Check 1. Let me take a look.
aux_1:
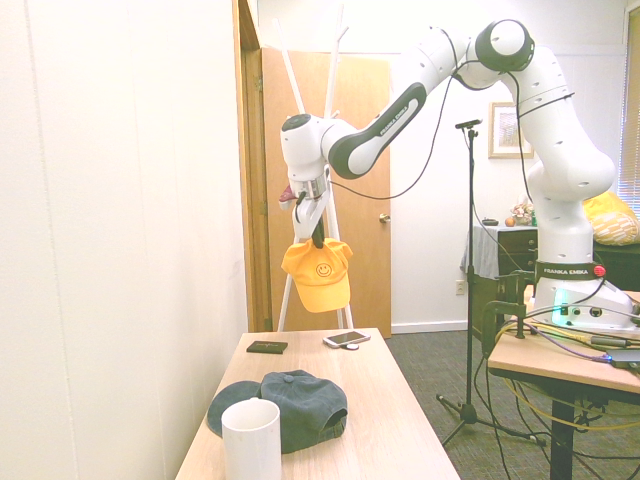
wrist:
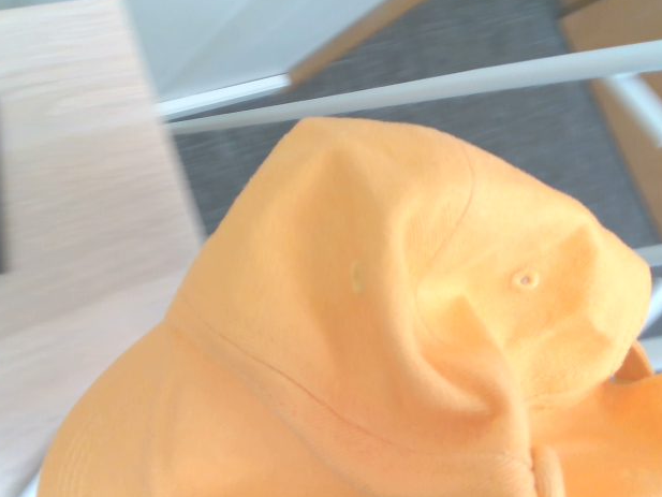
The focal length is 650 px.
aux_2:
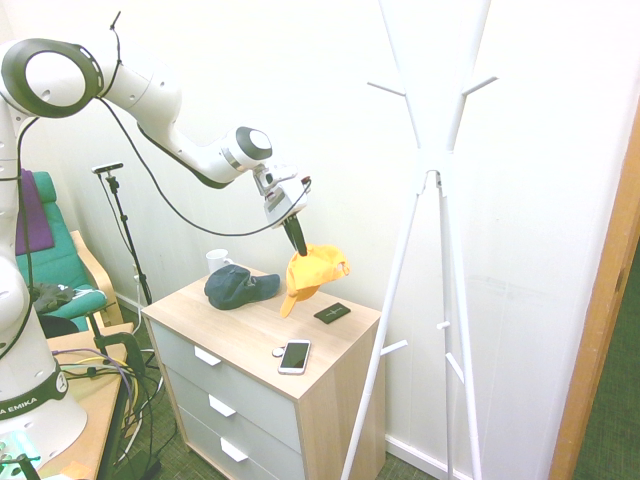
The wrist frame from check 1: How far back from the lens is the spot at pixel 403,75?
Approximately 58.6 inches
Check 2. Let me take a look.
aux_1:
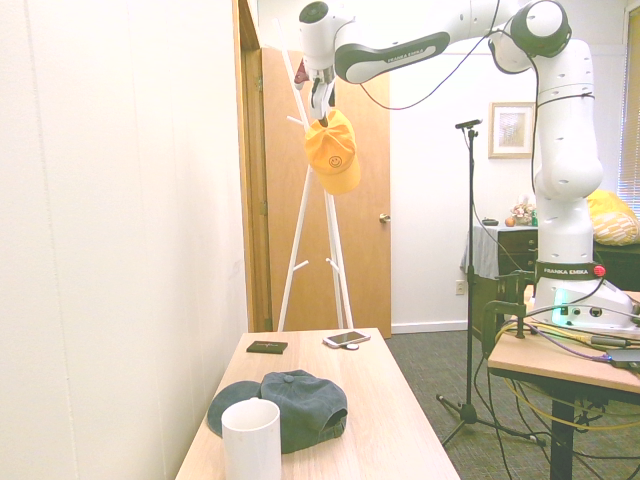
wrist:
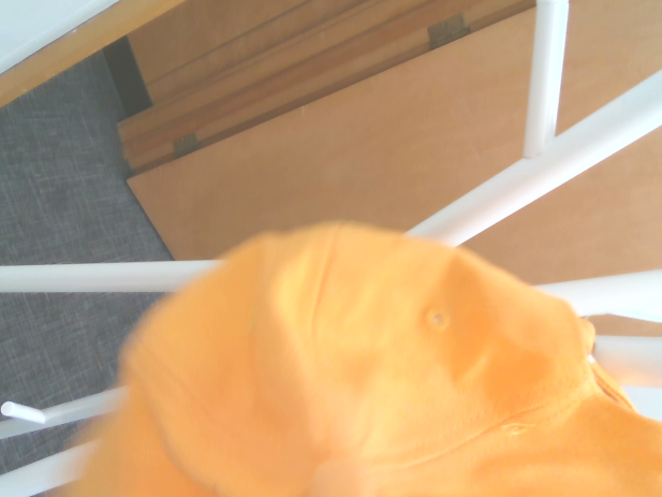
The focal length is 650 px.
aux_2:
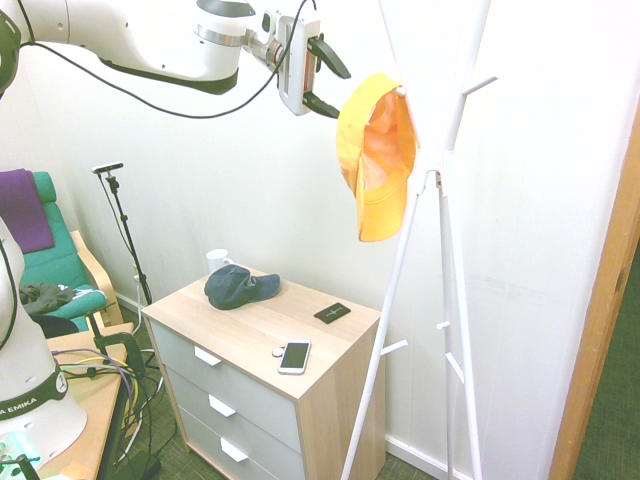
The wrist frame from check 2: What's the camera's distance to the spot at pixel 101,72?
Approximately 79.6 inches
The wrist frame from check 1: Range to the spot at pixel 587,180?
Approximately 72.4 inches
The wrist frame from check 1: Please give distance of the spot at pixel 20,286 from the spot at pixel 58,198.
Approximately 2.2 inches
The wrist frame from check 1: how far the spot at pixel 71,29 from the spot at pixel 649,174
Approximately 73.0 inches
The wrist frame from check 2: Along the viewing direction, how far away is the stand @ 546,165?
Approximately 11.2 inches
